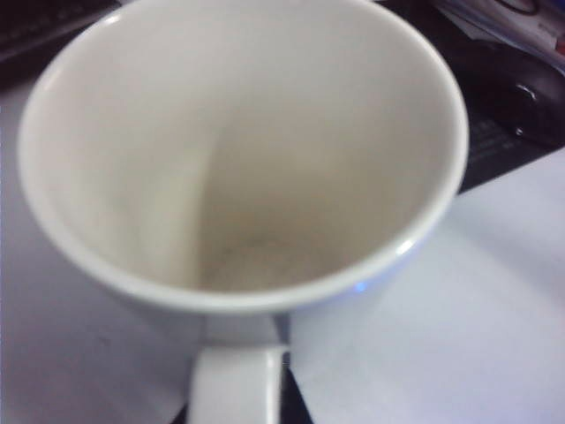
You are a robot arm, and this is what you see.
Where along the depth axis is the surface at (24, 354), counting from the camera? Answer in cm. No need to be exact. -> 16 centimeters
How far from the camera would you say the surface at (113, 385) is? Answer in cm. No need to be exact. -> 16 centimeters
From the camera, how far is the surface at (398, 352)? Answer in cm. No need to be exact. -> 19 centimeters
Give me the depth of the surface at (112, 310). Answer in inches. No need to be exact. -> 7 inches
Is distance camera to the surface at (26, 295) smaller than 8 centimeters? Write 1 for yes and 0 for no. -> 0
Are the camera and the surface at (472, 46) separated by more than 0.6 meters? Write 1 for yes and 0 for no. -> 0
